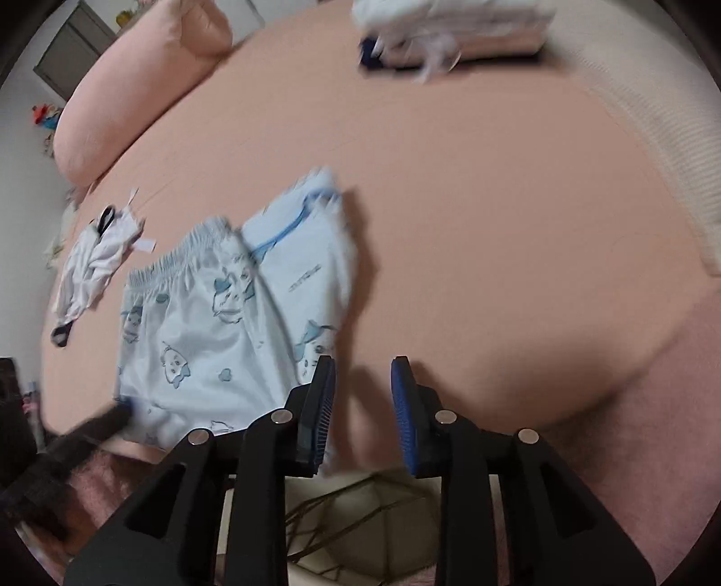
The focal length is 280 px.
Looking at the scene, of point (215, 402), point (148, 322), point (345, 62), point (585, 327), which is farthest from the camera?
point (345, 62)

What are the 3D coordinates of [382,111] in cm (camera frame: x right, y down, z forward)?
(1.8, -16.8, 20.3)

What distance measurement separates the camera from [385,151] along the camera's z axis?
0.18 meters

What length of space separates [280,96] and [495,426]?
1.326 ft

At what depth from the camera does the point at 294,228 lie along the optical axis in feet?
0.54

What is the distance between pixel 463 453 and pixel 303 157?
0.772ft

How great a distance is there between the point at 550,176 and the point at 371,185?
123mm

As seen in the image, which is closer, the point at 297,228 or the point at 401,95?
the point at 297,228

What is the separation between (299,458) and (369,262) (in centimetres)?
11.7

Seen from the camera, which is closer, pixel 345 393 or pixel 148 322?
pixel 345 393

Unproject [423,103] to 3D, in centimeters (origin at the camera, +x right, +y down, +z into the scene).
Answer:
(5.4, -17.2, 19.2)

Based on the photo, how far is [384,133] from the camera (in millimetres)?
192

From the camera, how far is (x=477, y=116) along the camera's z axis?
0.559 feet

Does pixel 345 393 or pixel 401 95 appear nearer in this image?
pixel 345 393

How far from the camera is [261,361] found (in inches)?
5.72

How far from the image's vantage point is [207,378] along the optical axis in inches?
6.28

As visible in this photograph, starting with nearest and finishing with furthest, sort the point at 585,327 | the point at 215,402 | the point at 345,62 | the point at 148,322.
the point at 585,327
the point at 215,402
the point at 148,322
the point at 345,62

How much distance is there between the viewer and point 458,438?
0.07 meters

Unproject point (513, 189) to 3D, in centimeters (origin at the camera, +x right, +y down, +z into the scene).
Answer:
(9.4, -7.0, 14.4)

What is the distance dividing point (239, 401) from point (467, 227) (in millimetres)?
167

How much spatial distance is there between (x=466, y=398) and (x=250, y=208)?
213 millimetres

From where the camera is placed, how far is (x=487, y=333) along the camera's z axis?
0.419 feet

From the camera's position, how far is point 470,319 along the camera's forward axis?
0.13 meters
